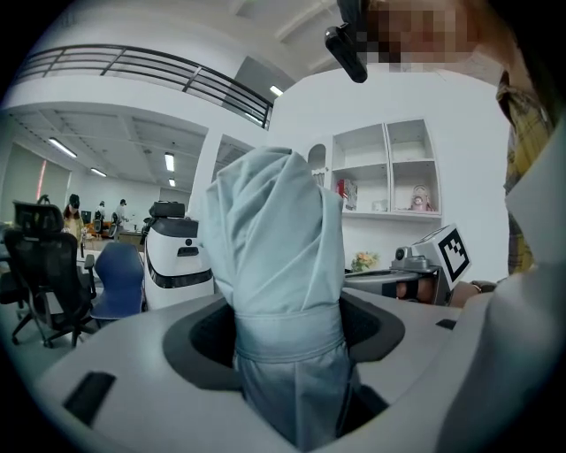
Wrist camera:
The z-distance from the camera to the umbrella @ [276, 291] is 8 centimeters.
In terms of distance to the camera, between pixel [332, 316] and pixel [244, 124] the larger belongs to pixel [244, 124].
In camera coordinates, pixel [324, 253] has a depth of 8 centimeters.
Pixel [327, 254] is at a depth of 9 centimeters.
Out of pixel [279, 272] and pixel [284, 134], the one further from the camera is pixel [284, 134].
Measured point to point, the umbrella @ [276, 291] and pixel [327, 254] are 4 centimeters apart.
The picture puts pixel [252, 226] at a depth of 8 centimeters.
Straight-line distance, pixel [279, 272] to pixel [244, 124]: 251 centimeters.
